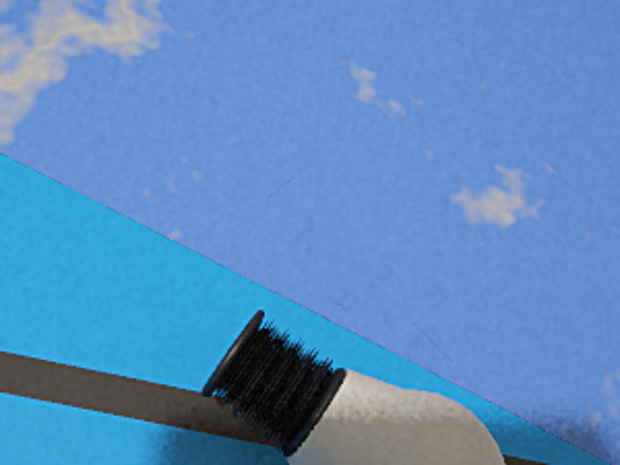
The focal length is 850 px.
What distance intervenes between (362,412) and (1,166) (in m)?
0.080

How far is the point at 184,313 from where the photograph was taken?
0.151m

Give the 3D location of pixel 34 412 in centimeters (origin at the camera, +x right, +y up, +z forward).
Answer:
(-4.4, -2.9, 13.6)

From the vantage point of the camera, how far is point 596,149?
0.200 m

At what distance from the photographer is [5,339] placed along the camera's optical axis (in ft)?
0.459

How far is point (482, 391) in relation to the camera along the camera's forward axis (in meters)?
0.161

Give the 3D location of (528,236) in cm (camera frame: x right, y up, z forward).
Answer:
(4.6, -0.1, 18.2)

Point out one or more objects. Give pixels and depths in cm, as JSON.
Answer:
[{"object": "bulb", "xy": [375, 457], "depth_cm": 12.3}]

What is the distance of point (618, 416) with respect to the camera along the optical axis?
0.549 ft

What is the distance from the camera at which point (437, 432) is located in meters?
0.124

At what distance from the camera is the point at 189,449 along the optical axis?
0.461 feet

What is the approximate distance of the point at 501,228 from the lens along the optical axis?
0.181 meters
